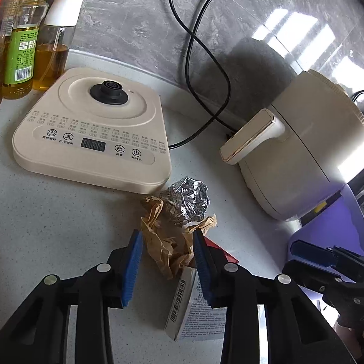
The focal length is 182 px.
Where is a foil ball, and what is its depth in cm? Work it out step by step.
Position in the image: (187, 200)
Edges: (176, 181), (198, 221)
Size in pixels = √((198 − 176)² + (221 − 181)²) = 46 px
True size ≈ 4.4 cm
Depth = focal length × true size ÷ size in pixels = 182 × 4.4 ÷ 46 = 17.4 cm
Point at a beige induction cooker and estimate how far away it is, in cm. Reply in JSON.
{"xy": [96, 130], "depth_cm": 17.4}
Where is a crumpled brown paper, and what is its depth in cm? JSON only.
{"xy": [166, 241], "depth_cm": 15.0}
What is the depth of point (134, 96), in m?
0.25
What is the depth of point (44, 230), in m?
0.12
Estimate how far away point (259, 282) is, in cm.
6.9
